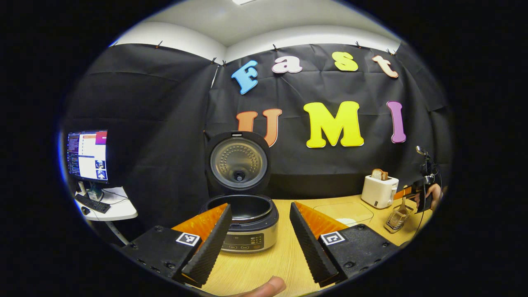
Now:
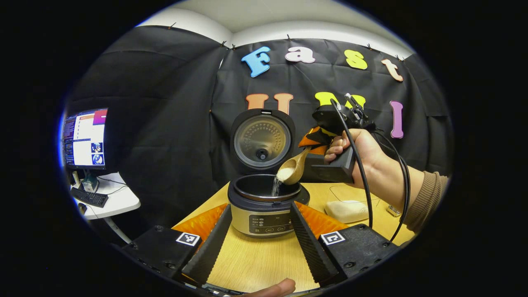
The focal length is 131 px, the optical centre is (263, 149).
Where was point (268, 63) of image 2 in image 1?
[256, 78]
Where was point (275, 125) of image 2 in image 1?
[248, 146]
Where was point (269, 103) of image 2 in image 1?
[259, 121]
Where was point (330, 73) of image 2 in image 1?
[319, 80]
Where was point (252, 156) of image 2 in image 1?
[230, 178]
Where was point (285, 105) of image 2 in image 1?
[274, 121]
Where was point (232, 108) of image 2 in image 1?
[223, 128]
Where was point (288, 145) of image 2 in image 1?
[265, 166]
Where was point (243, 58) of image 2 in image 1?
[233, 75]
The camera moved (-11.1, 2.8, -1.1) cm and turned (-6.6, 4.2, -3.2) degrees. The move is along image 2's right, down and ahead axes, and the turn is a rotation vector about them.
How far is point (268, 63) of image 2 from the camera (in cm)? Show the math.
Same point in image 1: (256, 78)
Lens distortion: too large to triangulate
Depth by eye ≈ 76.8 cm
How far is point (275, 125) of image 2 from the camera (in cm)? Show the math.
Same point in image 1: (248, 146)
Lens distortion: small
Without the rotation = (248, 146) rotated by (6.6, -4.2, 3.2) degrees = (239, 130)
Shift in x = 239 - 275 = -36 px
Pixels from centre = 239 - 263 = -24 px
Depth = (focal length × move right - pixels from centre × move ahead) / shift = (131 × (-11.1) - (-24) × (-1.1)) / (-36) = (-1454.1 - 26.4) / (-36) = -1480.5 / (-36) = 41.1 cm
